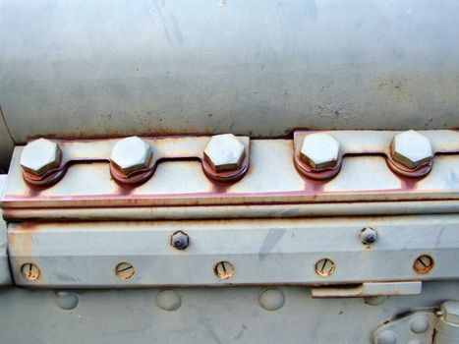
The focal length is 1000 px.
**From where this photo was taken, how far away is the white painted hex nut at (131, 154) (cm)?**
approximately 78.4 cm

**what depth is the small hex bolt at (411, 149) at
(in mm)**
approximately 781 mm

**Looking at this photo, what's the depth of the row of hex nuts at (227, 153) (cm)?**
approximately 78.1 cm

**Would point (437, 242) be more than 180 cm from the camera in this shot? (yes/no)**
no

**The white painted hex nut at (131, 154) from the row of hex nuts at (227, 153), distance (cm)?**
approximately 7.5 cm

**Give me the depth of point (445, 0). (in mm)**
approximately 802 mm

